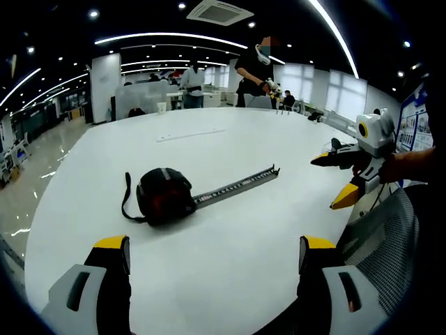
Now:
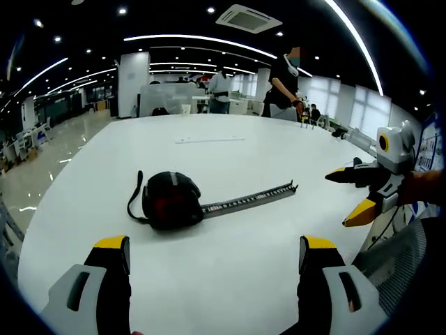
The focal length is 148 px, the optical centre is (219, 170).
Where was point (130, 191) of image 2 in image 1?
[122, 193]
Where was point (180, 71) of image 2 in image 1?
[152, 69]
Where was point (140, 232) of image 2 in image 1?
[137, 231]
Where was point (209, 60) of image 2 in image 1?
[180, 55]
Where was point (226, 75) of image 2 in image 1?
[197, 69]
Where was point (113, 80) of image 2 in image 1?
[85, 86]
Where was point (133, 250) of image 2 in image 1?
[133, 250]
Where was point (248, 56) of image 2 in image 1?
[219, 49]
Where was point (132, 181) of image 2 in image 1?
[121, 184]
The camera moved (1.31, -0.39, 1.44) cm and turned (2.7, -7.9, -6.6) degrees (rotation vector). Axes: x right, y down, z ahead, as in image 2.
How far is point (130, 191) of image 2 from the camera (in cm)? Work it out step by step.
In image 1: (122, 193)
Lens distortion: too large to triangulate
Depth ≈ 27.6 cm
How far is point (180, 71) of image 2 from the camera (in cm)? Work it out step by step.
In image 1: (152, 69)
Lens distortion: too large to triangulate
Depth ≈ 500.7 cm
